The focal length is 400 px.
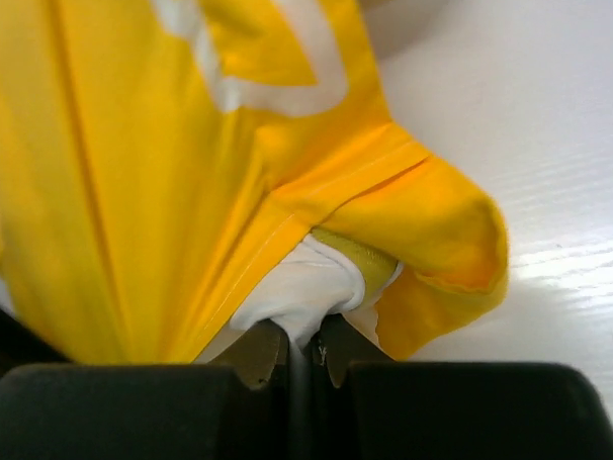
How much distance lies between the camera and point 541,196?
18.8 cm

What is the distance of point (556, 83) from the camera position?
19.5 centimetres

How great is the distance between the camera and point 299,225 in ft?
0.398

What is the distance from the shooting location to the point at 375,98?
0.434 ft

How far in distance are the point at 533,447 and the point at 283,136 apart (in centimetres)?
11.3

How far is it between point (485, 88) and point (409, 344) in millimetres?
142

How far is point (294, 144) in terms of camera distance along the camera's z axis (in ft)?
0.424

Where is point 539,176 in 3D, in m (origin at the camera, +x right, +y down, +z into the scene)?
(0.113, -0.026, 0.191)

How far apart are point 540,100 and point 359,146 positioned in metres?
0.124

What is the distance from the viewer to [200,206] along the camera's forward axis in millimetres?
139

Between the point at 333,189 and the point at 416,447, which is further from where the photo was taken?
the point at 333,189

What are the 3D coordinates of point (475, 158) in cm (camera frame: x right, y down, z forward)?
(8.8, -3.7, 20.5)

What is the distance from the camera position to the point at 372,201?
0.384 feet

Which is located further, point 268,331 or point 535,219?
point 535,219

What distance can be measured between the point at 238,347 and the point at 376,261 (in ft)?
0.171

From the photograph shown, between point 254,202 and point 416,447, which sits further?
point 254,202

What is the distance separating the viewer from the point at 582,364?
0.170 metres

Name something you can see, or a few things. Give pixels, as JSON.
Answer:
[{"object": "pillowcase", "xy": [130, 171]}]
